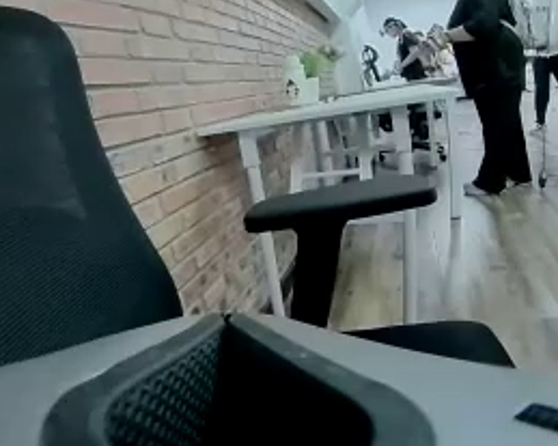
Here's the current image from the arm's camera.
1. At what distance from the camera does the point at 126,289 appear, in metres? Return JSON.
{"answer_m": 0.395}
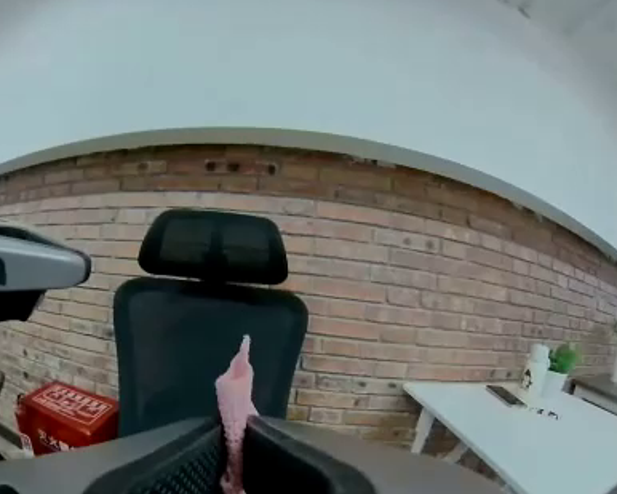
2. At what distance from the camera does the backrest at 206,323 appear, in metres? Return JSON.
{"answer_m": 0.593}
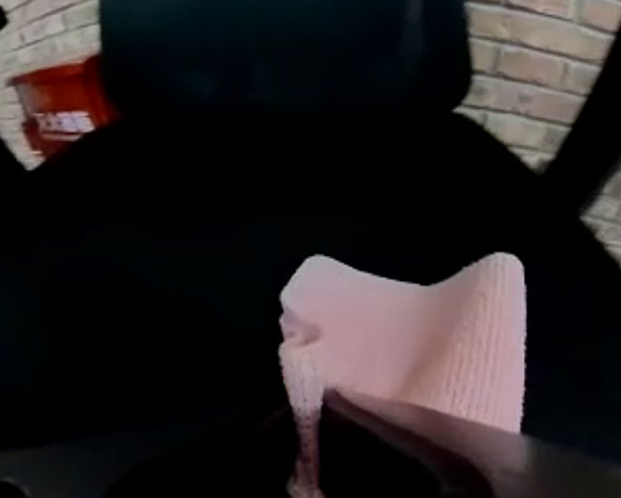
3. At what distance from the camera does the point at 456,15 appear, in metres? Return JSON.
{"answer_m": 0.306}
